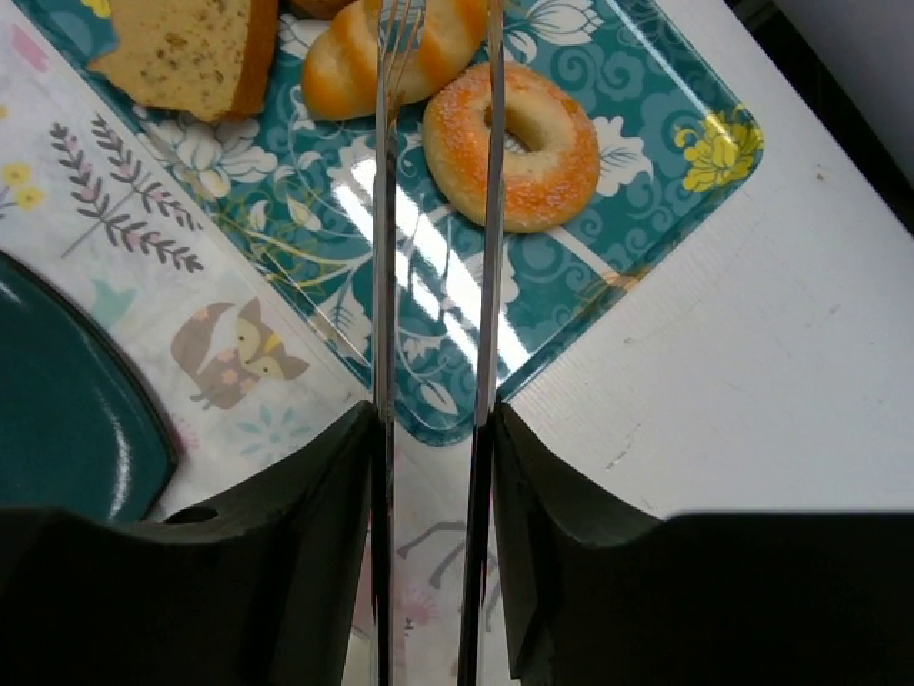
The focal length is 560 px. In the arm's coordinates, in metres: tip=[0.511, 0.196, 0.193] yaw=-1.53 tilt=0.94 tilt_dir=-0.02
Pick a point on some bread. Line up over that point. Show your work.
Bread: pixel (511, 143)
Where the gripper would land: (422, 394)
Offset right in the image ≈ 0.046 m
Offset up in the image ≈ 0.134 m
Image right, in the arm's axes = (cos(yaw), sin(yaw)) = (cos(-1.53), sin(-1.53)) = (0.041, -0.999)
Image up, in the arm's axes = (-sin(yaw), cos(yaw)) = (0.999, 0.041)
Move = offset right · image right + offset up · image up = 0.046 · (0.041, -0.999) + 0.134 · (0.999, 0.041) = (0.136, -0.040) m
New position = tip + move = (0.511, 0.196) + (0.136, -0.040) = (0.647, 0.156) m
Distance to move = √(0.136² + (-0.040)²) = 0.142 m
Already lined up (within 0.02 m)? 0.142 ≥ 0.02, so no
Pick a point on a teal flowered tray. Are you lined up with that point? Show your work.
Teal flowered tray: pixel (643, 243)
Where the gripper would land: (422, 394)
Offset right in the image ≈ 0.127 m
Offset up in the image ≈ 0.088 m
Image right, in the arm's axes = (cos(yaw), sin(yaw)) = (cos(-1.53), sin(-1.53)) = (0.041, -0.999)
Image up, in the arm's axes = (-sin(yaw), cos(yaw)) = (0.999, 0.041)
Move = offset right · image right + offset up · image up = 0.127 · (0.041, -0.999) + 0.088 · (0.999, 0.041) = (0.093, -0.123) m
New position = tip + move = (0.511, 0.196) + (0.093, -0.123) = (0.604, 0.073) m
Distance to move = √(0.093² + (-0.123)²) = 0.154 m
Lined up (within 0.02 m)? 0.154 ≥ 0.02, so no
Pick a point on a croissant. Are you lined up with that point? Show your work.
Croissant: pixel (339, 72)
Where the gripper would land: (422, 394)
Offset right in the image ≈ -0.044 m
Offset up in the image ≈ 0.162 m
Image right, in the arm's axes = (cos(yaw), sin(yaw)) = (cos(-1.53), sin(-1.53)) = (0.041, -0.999)
Image up, in the arm's axes = (-sin(yaw), cos(yaw)) = (0.999, 0.041)
Move = offset right · image right + offset up · image up = -0.044 · (0.041, -0.999) + 0.162 · (0.999, 0.041) = (0.160, 0.051) m
New position = tip + move = (0.511, 0.196) + (0.160, 0.051) = (0.671, 0.247) m
Distance to move = √(0.160² + 0.051²) = 0.168 m
Lined up (within 0.02 m)? 0.168 ≥ 0.02, so no
